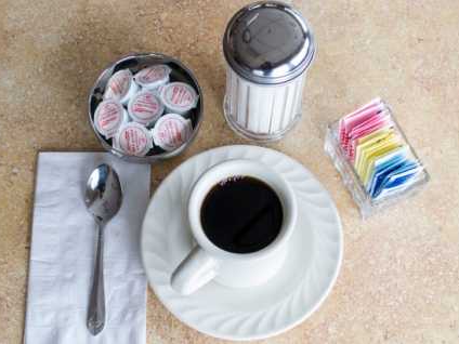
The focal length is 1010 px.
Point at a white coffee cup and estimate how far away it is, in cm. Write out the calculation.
Position in the image: (222, 259)
Edges: (186, 294), (270, 167)
Apparent size = √((270 - 186)² + (294 - 167)²) = 152 px
Actual size ≈ 11.7 cm
Distance from the camera = focal length × actual size / apparent size = 1010 × 11.7 / 152 = 77.7 cm
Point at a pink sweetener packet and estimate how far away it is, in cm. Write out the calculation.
Position in the image: (357, 117)
Edges: (339, 131), (380, 98)
Apparent size = √((380 - 339)² + (131 - 98)²) = 53 px
Actual size ≈ 4.4 cm
Distance from the camera = focal length × actual size / apparent size = 1010 × 4.4 / 53 = 83.8 cm
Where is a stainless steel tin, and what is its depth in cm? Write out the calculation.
Position in the image: (136, 66)
Edges: (89, 102), (202, 96)
Apparent size = √((202 - 89)² + (102 - 96)²) = 113 px
Actual size ≈ 10.1 cm
Distance from the camera = focal length × actual size / apparent size = 1010 × 10.1 / 113 = 90.3 cm
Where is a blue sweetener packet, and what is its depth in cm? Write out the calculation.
Position in the image: (397, 179)
Edges: (374, 197), (418, 163)
Apparent size = √((418 - 374)² + (197 - 163)²) = 56 px
Actual size ≈ 4.6 cm
Distance from the camera = focal length × actual size / apparent size = 1010 × 4.6 / 56 = 83.0 cm
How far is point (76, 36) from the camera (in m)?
0.94
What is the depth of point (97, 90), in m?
0.90
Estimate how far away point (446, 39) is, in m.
0.92
